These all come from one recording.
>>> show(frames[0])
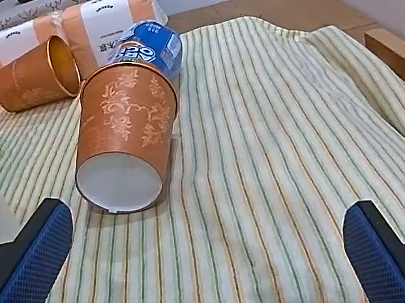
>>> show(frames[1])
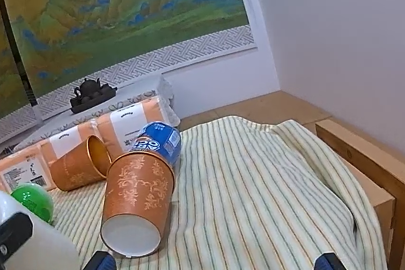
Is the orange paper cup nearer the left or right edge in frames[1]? left
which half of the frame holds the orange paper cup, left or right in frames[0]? left
